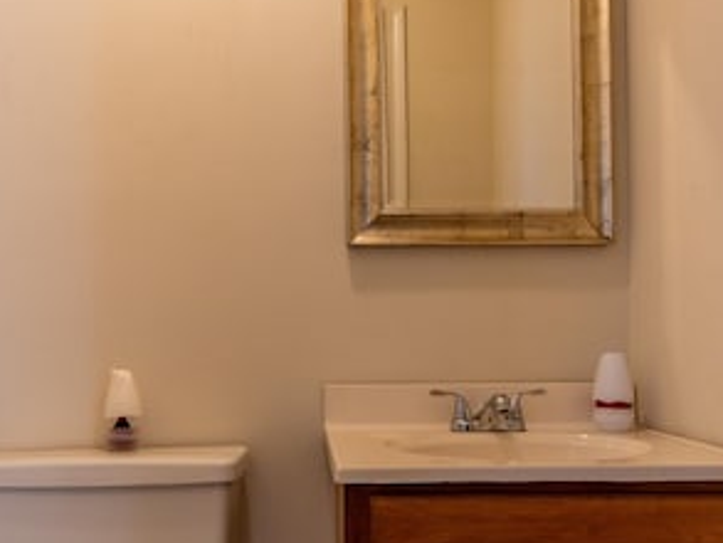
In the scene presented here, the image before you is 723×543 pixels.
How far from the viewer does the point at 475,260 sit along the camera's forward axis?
5.08ft

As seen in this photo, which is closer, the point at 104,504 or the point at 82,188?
the point at 104,504

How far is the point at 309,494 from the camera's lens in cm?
147

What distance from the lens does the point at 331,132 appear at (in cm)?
155

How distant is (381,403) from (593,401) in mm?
422

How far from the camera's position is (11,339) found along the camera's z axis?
1.45m

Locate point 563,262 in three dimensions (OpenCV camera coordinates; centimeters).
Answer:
(41, -1, 156)

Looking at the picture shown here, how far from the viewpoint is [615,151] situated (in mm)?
1579

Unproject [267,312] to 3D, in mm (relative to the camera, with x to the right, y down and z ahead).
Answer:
(-196, 86, 1501)

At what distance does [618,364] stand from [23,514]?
113 cm

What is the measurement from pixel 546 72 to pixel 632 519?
36.6 inches

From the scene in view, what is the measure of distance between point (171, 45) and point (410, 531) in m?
1.09

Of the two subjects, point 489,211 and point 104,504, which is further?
point 489,211

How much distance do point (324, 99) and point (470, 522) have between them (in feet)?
3.00

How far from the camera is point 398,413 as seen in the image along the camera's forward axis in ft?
4.87

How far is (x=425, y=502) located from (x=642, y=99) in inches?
38.1

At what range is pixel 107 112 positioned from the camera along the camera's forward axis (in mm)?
1512

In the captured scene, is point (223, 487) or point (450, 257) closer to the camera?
point (223, 487)

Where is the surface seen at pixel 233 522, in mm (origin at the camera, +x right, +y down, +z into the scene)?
(-248, 481, 1376)

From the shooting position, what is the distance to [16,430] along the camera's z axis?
1430 mm

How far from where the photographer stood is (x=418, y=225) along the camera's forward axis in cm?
152
